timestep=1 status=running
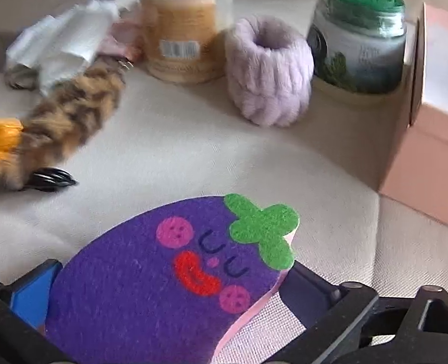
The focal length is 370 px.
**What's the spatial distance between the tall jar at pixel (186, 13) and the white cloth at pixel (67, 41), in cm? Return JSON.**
{"answer_cm": 10}

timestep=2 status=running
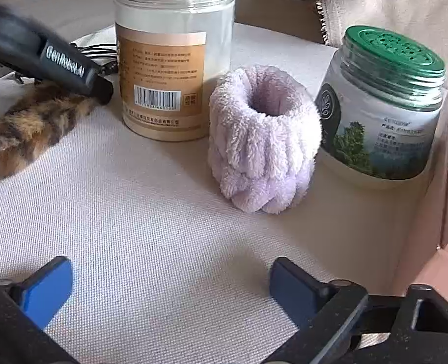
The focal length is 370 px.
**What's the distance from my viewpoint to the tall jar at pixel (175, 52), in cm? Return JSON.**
{"answer_cm": 19}

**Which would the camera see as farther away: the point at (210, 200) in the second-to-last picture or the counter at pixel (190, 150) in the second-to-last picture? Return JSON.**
{"answer": "counter at pixel (190, 150) in the second-to-last picture"}

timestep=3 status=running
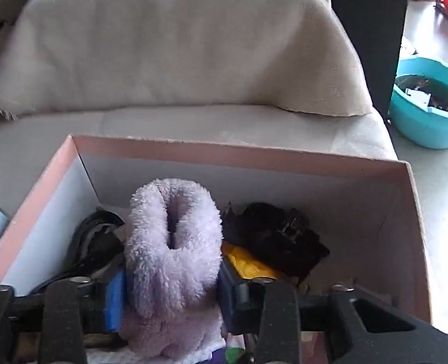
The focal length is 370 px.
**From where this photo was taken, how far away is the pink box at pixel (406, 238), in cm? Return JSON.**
{"answer_cm": 16}

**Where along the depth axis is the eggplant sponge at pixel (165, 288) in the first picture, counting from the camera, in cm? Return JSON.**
{"answer_cm": 11}

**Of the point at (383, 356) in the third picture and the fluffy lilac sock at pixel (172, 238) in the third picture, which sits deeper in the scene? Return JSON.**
{"answer": "fluffy lilac sock at pixel (172, 238) in the third picture"}

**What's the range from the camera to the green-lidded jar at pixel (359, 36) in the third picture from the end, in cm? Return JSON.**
{"answer_cm": 23}

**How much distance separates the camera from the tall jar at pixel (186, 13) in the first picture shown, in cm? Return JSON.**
{"answer_cm": 24}

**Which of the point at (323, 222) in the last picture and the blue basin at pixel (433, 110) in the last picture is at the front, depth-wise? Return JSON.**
{"answer": "point at (323, 222) in the last picture"}

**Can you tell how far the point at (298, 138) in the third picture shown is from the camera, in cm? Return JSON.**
{"answer_cm": 29}

